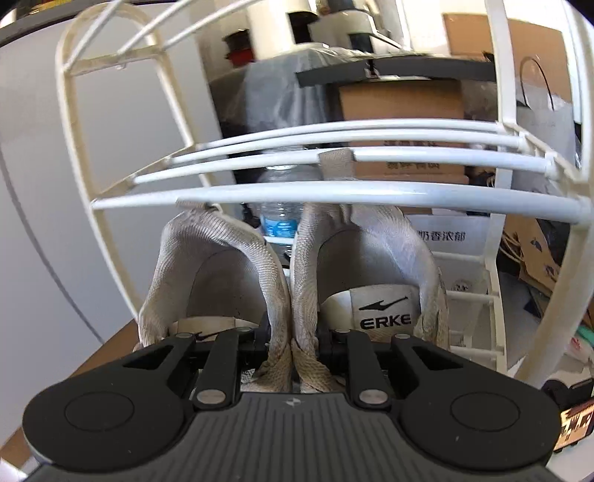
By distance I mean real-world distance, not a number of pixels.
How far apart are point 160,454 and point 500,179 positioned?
0.33 metres

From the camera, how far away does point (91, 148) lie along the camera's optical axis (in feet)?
1.21

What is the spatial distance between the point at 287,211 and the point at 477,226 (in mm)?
399

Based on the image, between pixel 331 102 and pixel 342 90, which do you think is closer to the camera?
pixel 342 90

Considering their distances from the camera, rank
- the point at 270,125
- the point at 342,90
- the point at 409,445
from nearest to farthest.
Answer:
1. the point at 409,445
2. the point at 342,90
3. the point at 270,125

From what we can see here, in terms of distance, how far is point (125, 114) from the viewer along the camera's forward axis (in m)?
0.40

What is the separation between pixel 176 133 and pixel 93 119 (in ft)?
0.62

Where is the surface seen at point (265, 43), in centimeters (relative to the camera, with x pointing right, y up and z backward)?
(-8.0, 57.9, -60.6)

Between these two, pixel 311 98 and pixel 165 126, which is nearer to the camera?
pixel 165 126

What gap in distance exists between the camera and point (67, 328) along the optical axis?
0.38 meters

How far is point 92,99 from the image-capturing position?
341mm

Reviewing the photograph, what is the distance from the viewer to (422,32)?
166.2 cm

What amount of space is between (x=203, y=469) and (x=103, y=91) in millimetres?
571

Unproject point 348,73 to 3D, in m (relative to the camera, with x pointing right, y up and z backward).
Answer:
(0.104, 0.342, -0.445)

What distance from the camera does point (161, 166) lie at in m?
0.32

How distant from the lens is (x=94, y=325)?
1.396ft

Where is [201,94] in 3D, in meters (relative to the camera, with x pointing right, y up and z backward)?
(-0.212, 0.356, -0.528)

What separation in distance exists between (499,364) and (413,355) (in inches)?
6.59

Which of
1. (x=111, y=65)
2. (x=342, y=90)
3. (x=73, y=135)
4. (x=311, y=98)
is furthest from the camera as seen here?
(x=311, y=98)

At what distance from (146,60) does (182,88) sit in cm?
11.0

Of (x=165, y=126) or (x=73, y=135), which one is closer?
(x=73, y=135)

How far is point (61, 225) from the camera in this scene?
13.86 inches

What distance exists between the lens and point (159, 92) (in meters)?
0.45
